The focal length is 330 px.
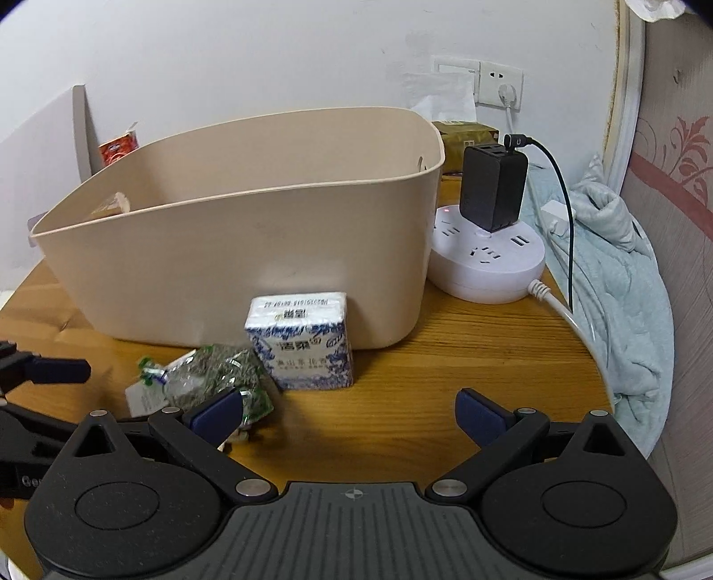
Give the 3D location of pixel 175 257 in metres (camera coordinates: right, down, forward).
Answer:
(-0.091, -0.029, 0.149)

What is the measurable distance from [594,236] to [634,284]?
0.107 metres

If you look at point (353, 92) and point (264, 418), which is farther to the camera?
point (353, 92)

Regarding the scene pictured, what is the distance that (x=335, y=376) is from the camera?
186 millimetres

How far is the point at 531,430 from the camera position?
0.250 feet

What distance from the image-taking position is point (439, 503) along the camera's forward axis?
0.055 meters

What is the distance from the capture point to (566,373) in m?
0.194

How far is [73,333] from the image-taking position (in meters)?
0.248

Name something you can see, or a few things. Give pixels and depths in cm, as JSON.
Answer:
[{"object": "beige plastic bin", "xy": [251, 241], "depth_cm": 14.2}, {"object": "light blue cloth", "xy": [624, 276], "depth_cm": 38.3}, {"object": "blue-and-white tissue pack", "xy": [304, 343], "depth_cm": 16.0}, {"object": "black charger", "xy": [492, 187], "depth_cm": 23.8}, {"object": "round white power strip", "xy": [485, 264], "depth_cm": 23.2}]

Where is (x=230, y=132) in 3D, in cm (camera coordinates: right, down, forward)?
(-12.8, -18.6, 28.7)

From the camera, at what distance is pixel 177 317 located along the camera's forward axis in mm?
189

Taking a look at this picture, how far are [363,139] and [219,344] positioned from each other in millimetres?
227

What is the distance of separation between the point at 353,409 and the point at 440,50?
61.4 cm

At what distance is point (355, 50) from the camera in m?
0.463

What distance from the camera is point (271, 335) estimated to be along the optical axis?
0.511 ft

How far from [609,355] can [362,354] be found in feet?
1.128

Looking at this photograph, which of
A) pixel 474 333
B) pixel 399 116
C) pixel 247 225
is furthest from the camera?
pixel 399 116

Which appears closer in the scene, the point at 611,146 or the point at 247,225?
the point at 247,225
